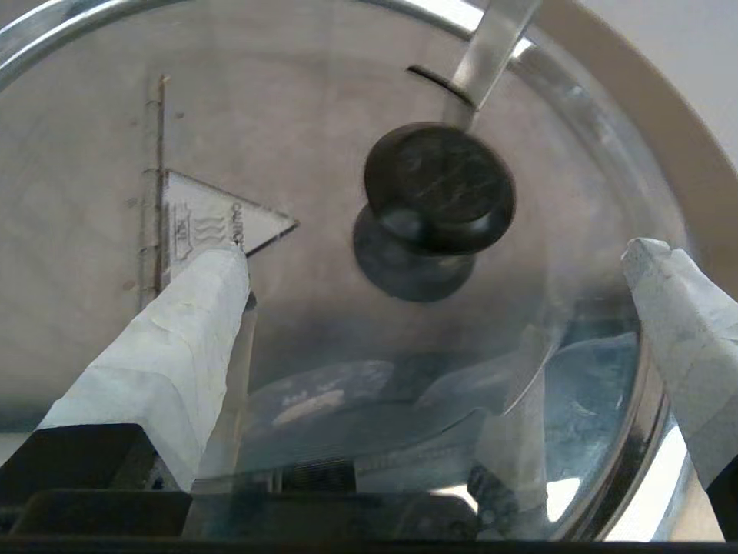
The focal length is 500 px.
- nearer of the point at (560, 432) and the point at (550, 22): the point at (560, 432)
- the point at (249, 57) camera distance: 7 inches
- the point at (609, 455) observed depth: 5 inches
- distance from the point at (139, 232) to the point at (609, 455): 6 inches
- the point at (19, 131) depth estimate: 6 inches
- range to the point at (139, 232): 6 inches
